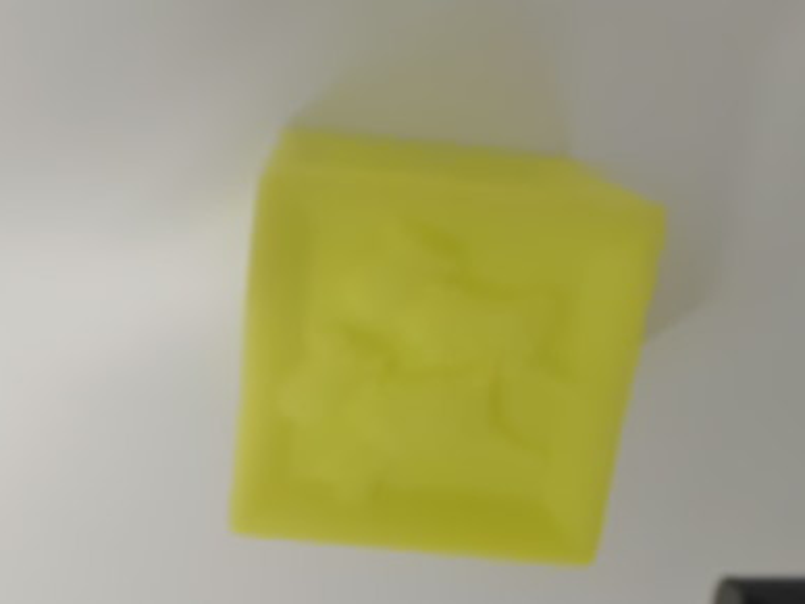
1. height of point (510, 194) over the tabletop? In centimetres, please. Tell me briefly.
Point (510, 194) is 4.3 cm above the tabletop.
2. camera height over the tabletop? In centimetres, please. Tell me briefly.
The camera is 20.2 cm above the tabletop.
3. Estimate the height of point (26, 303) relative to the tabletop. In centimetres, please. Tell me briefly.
Relative to the tabletop, the height of point (26, 303) is 0.0 cm.
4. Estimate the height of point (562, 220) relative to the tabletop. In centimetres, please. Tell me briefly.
Point (562, 220) is 4.4 cm above the tabletop.
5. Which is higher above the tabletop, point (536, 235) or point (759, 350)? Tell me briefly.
Of point (536, 235) and point (759, 350), point (536, 235) is higher.
